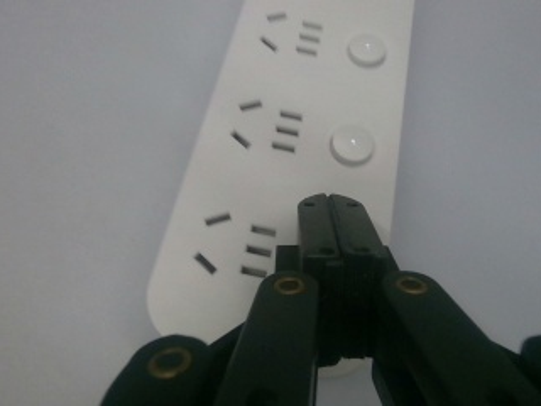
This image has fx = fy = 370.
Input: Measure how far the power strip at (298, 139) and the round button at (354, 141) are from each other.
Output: 1.9 centimeters
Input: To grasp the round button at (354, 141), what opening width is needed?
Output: 1.4 centimeters
